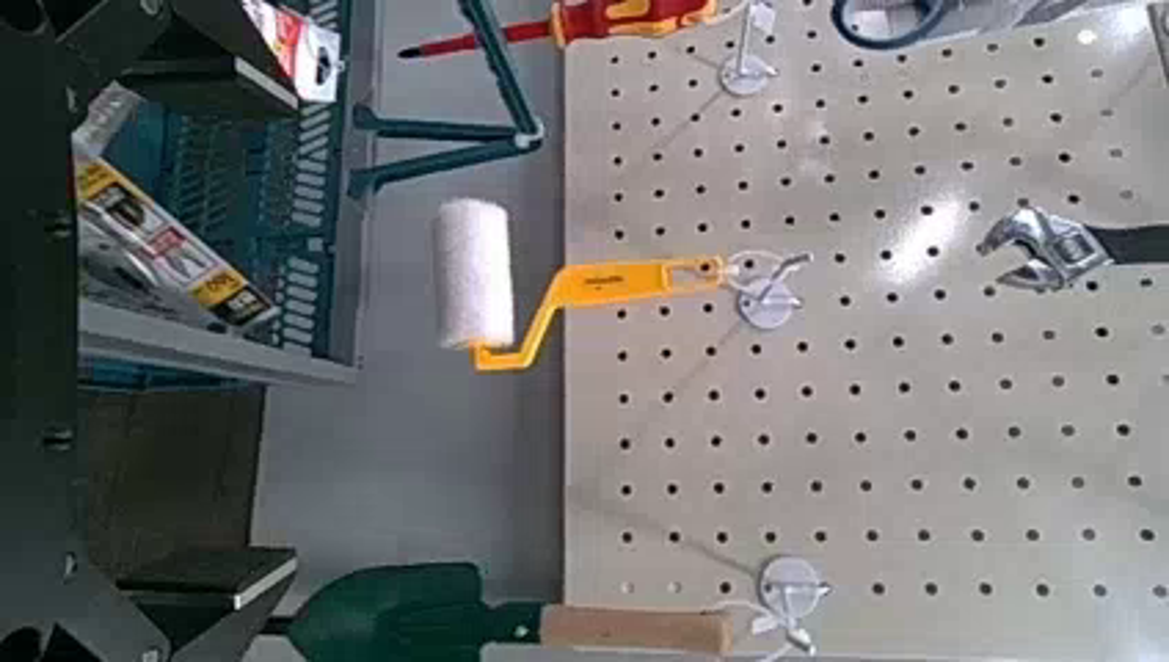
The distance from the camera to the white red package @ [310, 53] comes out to 37.4 centimeters.
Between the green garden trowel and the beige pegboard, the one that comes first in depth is the green garden trowel.
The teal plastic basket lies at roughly 38.0 centimeters from the camera.
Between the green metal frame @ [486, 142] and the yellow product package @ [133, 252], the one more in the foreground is the yellow product package.
